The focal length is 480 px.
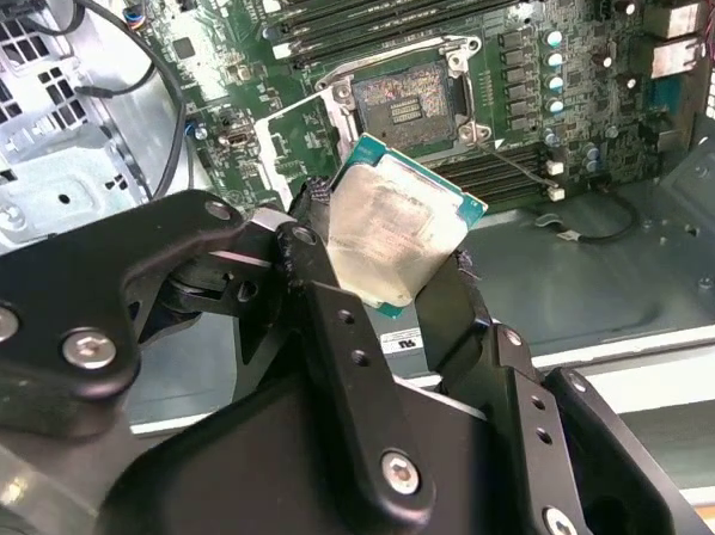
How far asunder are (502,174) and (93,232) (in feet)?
0.967

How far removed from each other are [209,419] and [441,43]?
0.273 metres

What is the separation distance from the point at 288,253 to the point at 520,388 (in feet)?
0.183

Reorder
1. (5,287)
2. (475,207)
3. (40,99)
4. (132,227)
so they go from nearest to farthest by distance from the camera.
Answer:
(5,287)
(132,227)
(475,207)
(40,99)

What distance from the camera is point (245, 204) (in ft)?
1.133

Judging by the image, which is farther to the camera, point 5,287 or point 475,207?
point 475,207

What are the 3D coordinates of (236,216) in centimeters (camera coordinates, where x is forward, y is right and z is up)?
(10.5, -2.7, 1.1)

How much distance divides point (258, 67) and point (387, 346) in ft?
0.613

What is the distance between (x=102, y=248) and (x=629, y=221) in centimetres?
31.3

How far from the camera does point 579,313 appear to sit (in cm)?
25.7

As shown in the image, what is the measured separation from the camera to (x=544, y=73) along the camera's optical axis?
290 millimetres

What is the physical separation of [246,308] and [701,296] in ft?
0.782

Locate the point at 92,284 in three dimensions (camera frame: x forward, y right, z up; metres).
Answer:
(0.069, -0.039, -0.003)

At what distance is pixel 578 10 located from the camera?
0.271 meters

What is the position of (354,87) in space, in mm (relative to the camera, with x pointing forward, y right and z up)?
(293, -2, 111)

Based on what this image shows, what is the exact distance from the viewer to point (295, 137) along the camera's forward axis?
316 mm

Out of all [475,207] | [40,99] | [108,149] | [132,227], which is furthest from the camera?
[40,99]

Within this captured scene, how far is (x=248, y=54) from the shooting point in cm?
28.6

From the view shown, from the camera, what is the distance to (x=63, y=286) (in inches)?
2.61

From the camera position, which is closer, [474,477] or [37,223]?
[474,477]

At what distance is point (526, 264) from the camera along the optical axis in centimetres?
30.3

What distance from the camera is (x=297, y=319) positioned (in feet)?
0.292

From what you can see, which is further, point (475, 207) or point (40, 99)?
point (40, 99)
